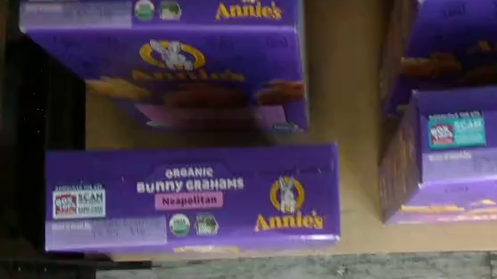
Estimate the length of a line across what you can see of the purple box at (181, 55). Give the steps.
Actual size: about 13.5 cm
Edge pixels: (53, 55), (303, 55)
Apparent size = 303 - 53 = 250 px
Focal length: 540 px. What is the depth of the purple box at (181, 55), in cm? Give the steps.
Distance from the camera = focal length * actual size / apparent size = 540 * 13.5 / 250 = 29.2 cm
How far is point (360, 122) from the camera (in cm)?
45.2
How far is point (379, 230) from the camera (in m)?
0.443
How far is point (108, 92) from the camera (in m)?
0.353
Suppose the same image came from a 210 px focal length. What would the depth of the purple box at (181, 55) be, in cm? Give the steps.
Distance from the camera = focal length * actual size / apparent size = 210 * 13.5 / 250 = 11.3 cm
